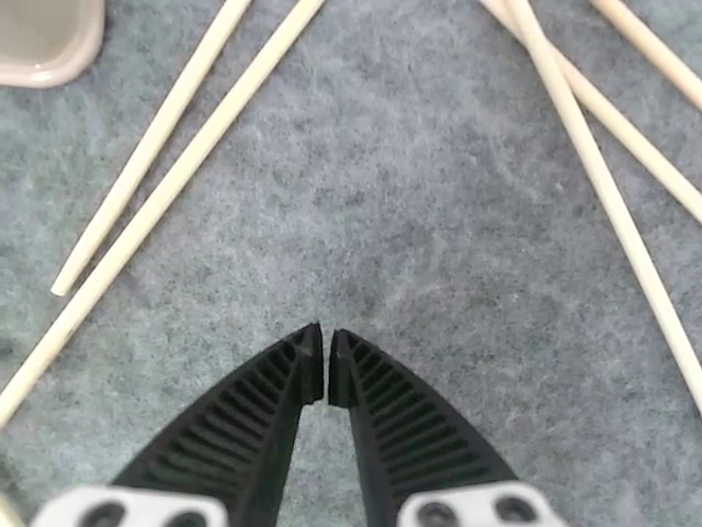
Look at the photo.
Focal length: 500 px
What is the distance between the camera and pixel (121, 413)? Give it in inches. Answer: 5.9 inches.
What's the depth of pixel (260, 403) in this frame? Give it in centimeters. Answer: 10.2 centimeters.
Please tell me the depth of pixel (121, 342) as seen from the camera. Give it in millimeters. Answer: 150 millimeters.
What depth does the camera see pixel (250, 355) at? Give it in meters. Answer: 0.152 meters.
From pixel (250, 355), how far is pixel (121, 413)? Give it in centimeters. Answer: 4.1 centimeters.
